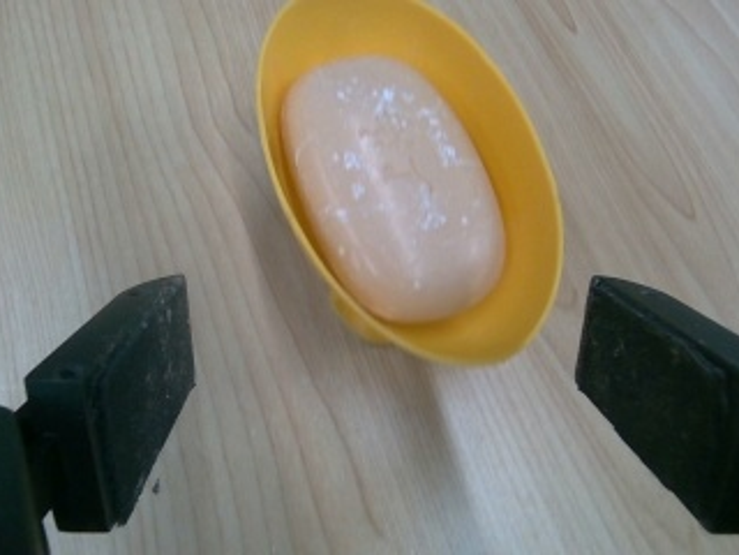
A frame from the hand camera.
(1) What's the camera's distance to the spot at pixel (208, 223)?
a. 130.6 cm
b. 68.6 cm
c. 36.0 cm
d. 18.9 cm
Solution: d.
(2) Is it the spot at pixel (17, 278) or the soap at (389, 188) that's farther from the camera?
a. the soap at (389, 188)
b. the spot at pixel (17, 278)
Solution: b.
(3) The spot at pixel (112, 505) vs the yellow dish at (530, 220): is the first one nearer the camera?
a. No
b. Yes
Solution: b.
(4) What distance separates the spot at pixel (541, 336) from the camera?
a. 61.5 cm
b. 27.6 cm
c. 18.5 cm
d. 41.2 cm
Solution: c.
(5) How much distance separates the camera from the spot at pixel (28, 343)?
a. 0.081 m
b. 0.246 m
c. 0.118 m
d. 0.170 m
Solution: d.
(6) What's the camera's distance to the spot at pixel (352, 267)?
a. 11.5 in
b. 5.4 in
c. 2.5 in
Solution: b.
